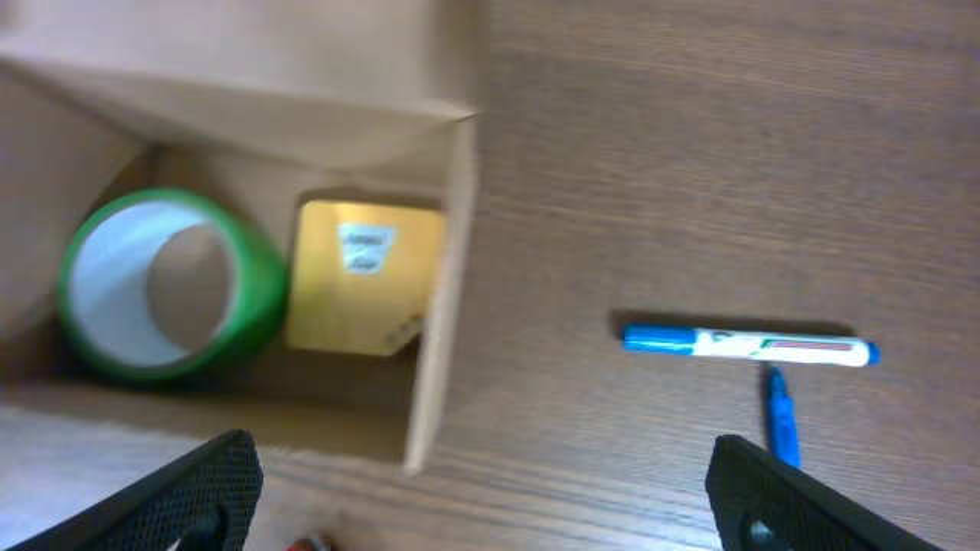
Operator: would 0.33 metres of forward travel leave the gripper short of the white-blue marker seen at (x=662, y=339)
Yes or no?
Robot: No
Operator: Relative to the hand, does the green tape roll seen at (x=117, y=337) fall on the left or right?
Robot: Left
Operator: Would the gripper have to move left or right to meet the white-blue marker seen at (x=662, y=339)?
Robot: Right
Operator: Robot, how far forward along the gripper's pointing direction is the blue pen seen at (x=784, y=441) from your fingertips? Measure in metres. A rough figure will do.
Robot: Approximately 0.14 metres
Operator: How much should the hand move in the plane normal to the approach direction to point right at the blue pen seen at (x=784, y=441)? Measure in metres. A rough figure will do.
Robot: 0.16 metres right / 0.12 metres down
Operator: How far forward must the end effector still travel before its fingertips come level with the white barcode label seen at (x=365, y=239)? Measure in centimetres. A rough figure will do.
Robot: Approximately 18 centimetres
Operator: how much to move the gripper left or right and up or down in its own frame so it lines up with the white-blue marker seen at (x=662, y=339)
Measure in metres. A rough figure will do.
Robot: 0.09 metres right / 0.07 metres down
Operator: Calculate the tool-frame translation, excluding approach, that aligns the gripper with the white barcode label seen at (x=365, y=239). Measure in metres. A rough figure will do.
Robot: 0.07 metres left / 0.02 metres down
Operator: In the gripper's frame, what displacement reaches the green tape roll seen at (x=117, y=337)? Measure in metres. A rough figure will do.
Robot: 0.18 metres left / 0.06 metres down / 0.13 metres forward
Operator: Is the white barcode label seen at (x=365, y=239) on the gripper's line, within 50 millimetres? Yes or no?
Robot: No
